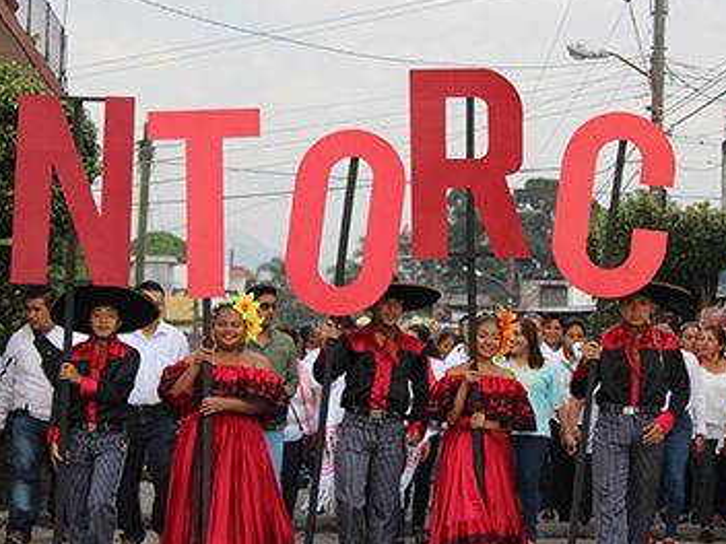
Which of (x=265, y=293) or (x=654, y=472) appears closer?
(x=654, y=472)

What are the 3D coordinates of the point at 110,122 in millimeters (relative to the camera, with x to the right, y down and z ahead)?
(-1549, -918, 11218)

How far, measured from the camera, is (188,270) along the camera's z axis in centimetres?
1105

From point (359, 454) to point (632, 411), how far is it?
1.66 meters

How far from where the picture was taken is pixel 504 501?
10.7m

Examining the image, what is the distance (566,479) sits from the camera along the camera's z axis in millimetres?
15894

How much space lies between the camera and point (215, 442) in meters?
10.7

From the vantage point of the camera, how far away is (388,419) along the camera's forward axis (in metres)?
10.9

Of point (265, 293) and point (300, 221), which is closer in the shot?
point (300, 221)

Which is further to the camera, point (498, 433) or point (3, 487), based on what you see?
point (3, 487)

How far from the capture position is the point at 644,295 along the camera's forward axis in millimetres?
11032

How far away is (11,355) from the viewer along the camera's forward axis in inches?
548

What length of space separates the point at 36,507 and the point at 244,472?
12.1 feet

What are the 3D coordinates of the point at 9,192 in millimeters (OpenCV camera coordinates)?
(-3488, -783, 18081)

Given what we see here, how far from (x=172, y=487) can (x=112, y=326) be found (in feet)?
3.61

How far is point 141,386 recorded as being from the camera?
1343 centimetres

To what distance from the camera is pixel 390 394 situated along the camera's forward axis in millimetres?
10834

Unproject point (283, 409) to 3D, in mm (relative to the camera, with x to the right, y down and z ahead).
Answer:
(-474, 819, 10847)

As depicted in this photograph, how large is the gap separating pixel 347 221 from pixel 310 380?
10.8ft

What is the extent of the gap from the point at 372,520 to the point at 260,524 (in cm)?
67

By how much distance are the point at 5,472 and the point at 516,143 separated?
6.63m
